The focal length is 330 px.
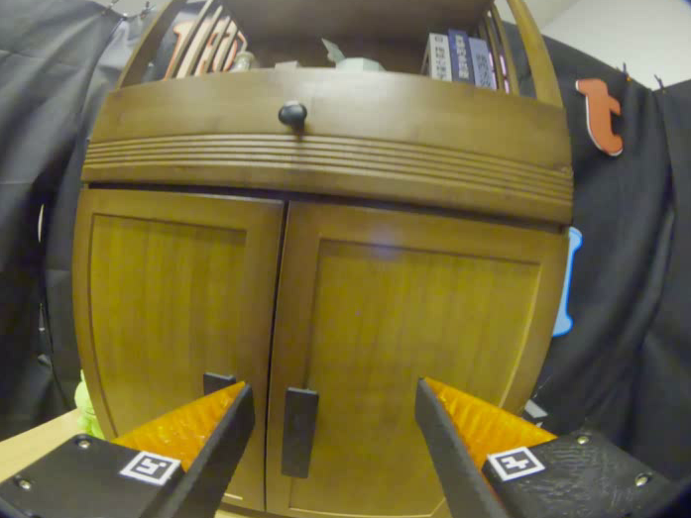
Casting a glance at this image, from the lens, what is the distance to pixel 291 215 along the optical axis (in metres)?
0.28

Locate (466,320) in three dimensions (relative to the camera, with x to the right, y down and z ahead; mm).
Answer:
(112, 64, 275)

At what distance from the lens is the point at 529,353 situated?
26.5 centimetres

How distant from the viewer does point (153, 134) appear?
0.940 ft

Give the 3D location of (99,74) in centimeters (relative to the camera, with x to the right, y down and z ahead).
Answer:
(-78.5, -67.7, 62.4)

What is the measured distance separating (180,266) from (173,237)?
3.5 centimetres

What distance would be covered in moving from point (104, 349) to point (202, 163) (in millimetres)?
289

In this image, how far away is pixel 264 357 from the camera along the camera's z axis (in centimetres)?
28.9

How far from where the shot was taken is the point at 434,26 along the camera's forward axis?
0.61m

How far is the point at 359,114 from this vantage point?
270 millimetres

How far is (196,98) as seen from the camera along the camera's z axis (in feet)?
0.94

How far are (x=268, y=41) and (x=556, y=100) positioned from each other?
2.903ft

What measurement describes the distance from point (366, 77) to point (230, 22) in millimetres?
788

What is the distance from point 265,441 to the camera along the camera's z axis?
299 mm

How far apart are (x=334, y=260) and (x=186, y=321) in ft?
0.56

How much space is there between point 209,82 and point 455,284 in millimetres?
357

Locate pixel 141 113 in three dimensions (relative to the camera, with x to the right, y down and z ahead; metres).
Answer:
(-0.245, -0.200, 0.290)

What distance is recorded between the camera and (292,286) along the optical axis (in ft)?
0.93
